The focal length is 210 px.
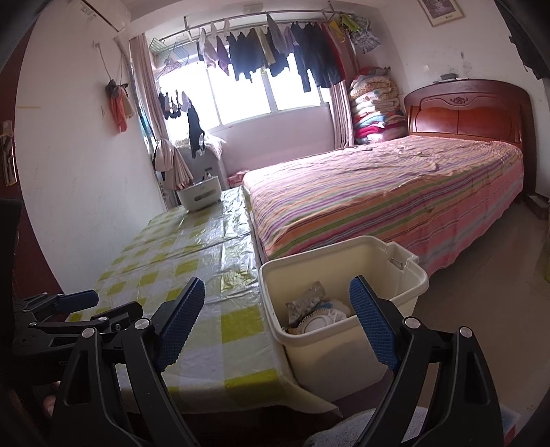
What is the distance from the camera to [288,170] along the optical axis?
116.4 centimetres

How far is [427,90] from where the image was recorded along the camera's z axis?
1508mm

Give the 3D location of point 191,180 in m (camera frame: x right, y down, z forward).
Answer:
(-0.834, -0.451, 1.937)

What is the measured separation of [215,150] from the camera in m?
2.09

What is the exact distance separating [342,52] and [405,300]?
3547 millimetres

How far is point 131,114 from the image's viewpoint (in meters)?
1.13

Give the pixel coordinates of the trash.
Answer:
(315, 315)

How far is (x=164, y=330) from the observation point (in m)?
0.07

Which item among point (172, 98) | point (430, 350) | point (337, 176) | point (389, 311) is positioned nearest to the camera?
point (430, 350)

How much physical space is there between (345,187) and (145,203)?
1.39 meters

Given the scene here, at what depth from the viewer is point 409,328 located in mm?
64

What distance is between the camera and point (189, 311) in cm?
9.6

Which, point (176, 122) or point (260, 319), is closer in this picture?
point (260, 319)

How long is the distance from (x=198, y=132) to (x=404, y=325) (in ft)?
7.33

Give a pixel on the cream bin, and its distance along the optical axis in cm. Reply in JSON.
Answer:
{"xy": [344, 253], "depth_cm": 29.4}

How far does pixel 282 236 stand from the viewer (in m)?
0.42

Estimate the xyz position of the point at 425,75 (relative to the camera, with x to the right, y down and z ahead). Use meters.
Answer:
(1.661, -1.673, 1.443)

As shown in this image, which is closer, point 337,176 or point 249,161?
point 337,176

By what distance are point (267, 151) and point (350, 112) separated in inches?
51.30
